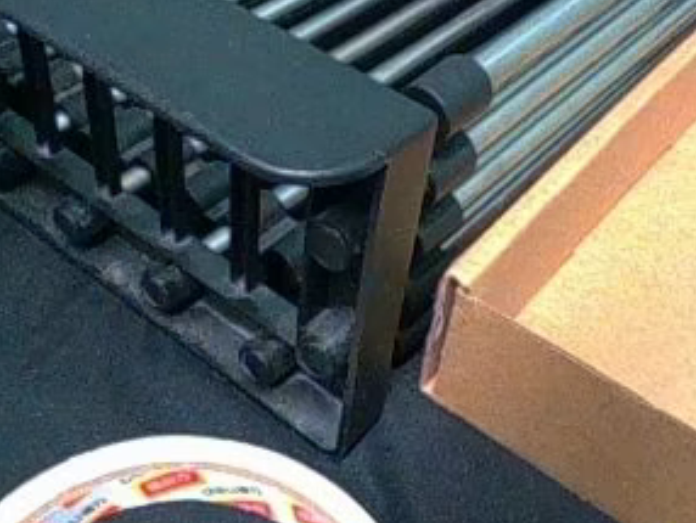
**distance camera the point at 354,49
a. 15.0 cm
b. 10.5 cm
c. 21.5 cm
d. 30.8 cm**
d.

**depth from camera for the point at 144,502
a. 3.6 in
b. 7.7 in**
b.

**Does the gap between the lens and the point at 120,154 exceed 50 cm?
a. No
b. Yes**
a.

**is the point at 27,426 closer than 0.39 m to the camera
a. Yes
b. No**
a.

